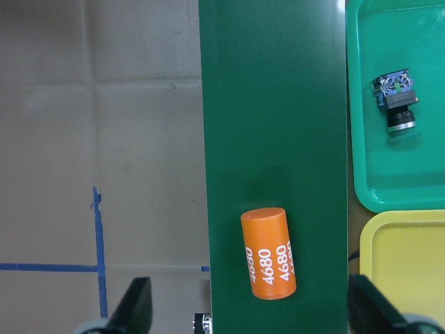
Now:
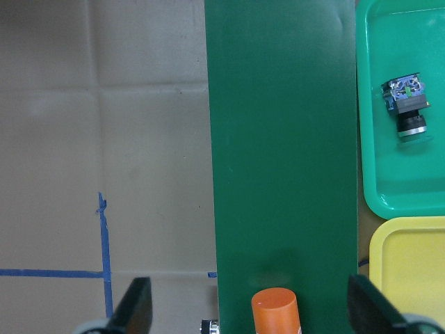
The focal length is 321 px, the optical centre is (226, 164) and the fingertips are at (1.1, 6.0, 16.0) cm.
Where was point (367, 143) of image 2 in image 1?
[357, 138]
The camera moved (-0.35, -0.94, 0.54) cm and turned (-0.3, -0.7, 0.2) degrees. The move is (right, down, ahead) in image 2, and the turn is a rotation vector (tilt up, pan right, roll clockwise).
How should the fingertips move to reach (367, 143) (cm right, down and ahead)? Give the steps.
In image 1: (357, 138)
Lens distortion: small
Without the rotation = (357, 138) rotated by (0.3, 0.7, -0.2) degrees = (362, 136)
Parallax in y = 136 − 143 = -7 px, too small to triangulate
Depth ≈ 36.6 cm
Right of the camera = (x − centre x) × depth ÷ focal length = (367 − 226) × 36.6 ÷ 321 = 16.1 cm
Down from the camera = (y − centre y) × depth ÷ focal length = (143 − 164) × 36.6 ÷ 321 = -2.4 cm
Offset = (right, down, depth) − fingertips = (16.1, -2.4, 36.6) − (1.1, 6.0, 16.0) = (15.0, -8.4, 20.6) cm
Between the fingers? no
